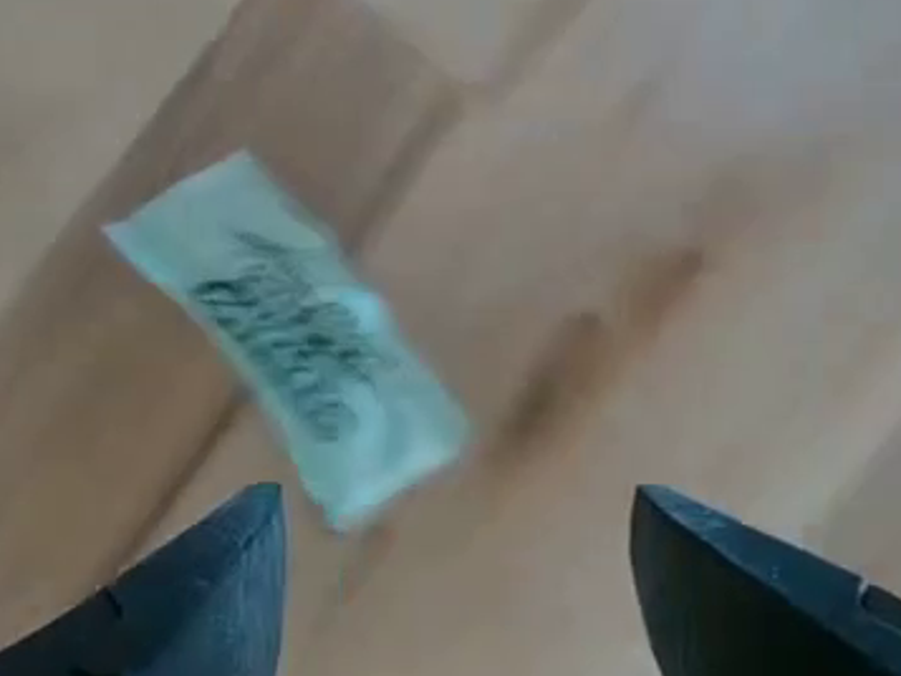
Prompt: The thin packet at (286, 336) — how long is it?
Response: 6.3 cm or so.

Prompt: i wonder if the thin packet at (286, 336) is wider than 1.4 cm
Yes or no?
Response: Yes.

